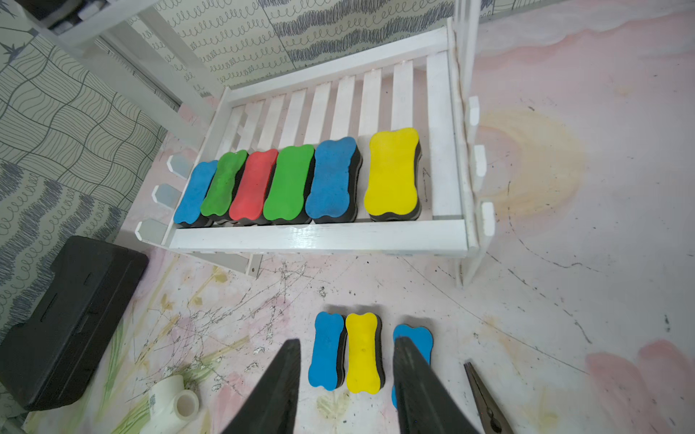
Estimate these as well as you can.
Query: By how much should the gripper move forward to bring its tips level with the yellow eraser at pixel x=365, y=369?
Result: ~94 mm
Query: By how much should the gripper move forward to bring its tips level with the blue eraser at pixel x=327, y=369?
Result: ~102 mm
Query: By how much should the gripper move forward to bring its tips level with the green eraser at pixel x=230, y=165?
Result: ~179 mm
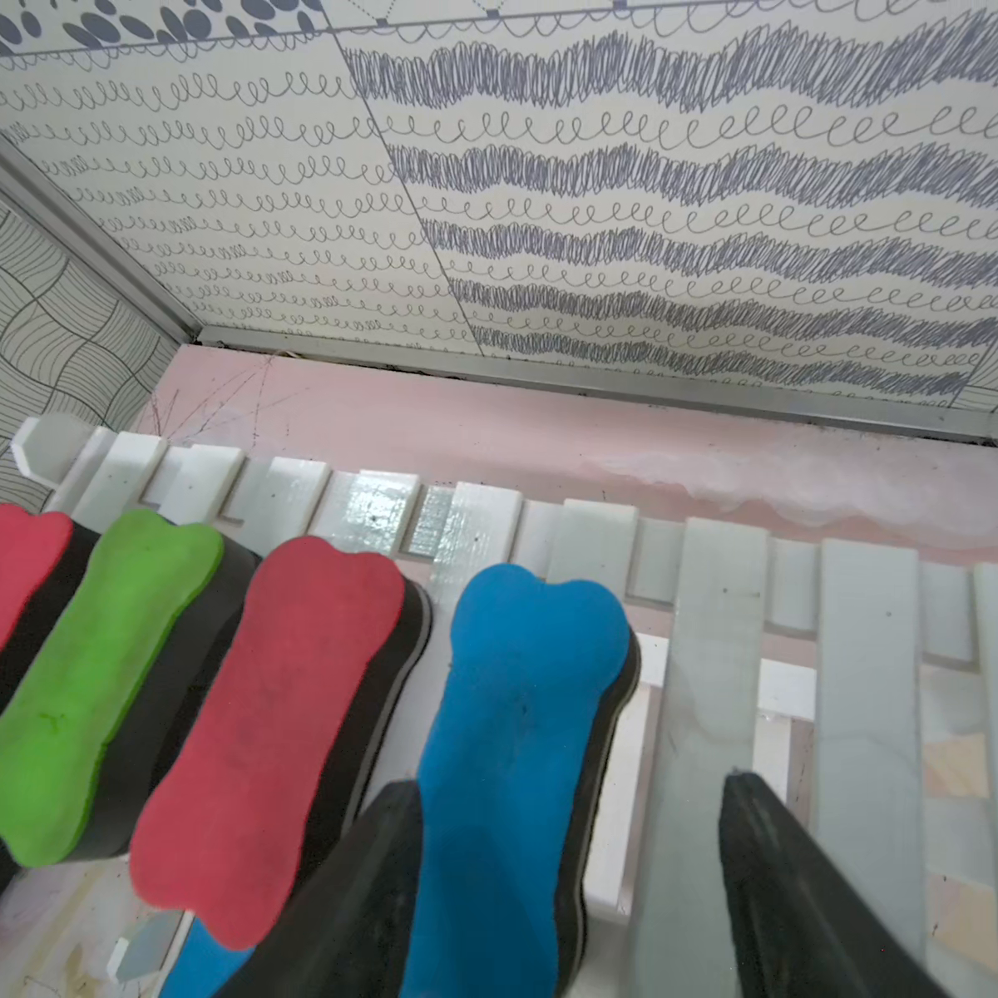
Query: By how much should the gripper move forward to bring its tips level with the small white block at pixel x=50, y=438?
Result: ~100 mm
